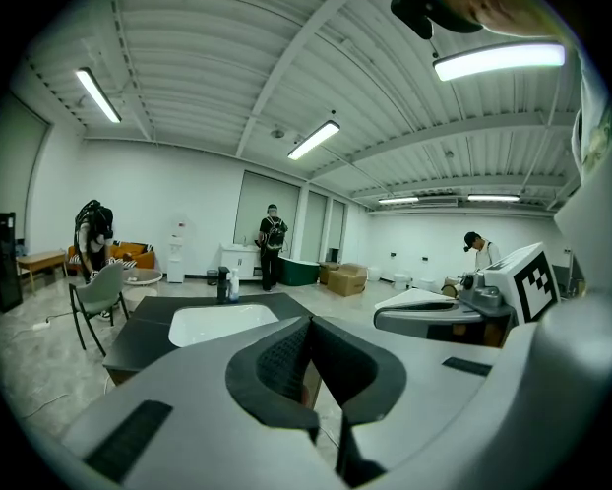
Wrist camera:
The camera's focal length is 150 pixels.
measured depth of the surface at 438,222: 3.72 m
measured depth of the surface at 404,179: 3.29 m
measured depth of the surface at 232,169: 3.05 m
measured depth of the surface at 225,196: 3.02 m
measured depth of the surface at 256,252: 3.07 m
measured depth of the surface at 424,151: 2.00 m
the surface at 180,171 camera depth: 2.37 m
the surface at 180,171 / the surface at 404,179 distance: 5.25 m
